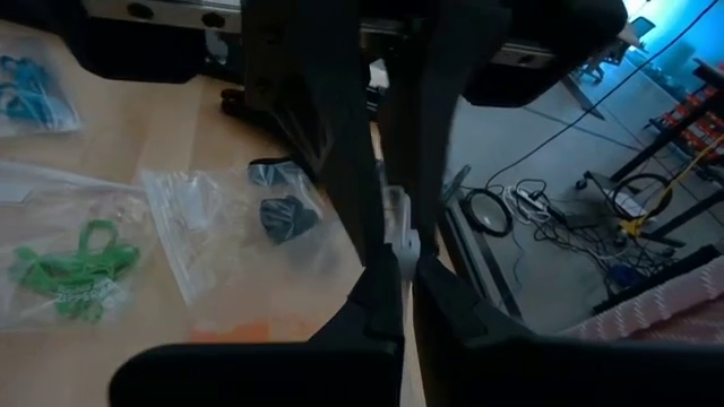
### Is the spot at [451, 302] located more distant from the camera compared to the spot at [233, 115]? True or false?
False.

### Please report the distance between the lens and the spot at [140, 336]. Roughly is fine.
Looking through the camera, the spot at [140, 336] is about 25 cm away.

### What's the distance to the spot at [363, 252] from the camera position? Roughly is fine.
The camera sees the spot at [363, 252] at a depth of 11 cm.

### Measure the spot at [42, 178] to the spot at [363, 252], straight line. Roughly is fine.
The direct distance between the spot at [42, 178] and the spot at [363, 252] works out to 32 cm.

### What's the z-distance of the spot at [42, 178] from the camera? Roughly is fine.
The distance from the camera to the spot at [42, 178] is 29 cm.

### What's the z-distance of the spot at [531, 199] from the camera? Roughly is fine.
The spot at [531, 199] appears at a camera distance of 210 cm.

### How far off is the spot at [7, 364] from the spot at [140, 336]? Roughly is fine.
The real-world distance between the spot at [140, 336] and the spot at [7, 364] is approximately 7 cm.

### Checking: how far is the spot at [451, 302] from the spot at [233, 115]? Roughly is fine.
Straight-line distance, the spot at [451, 302] to the spot at [233, 115]: 43 cm.

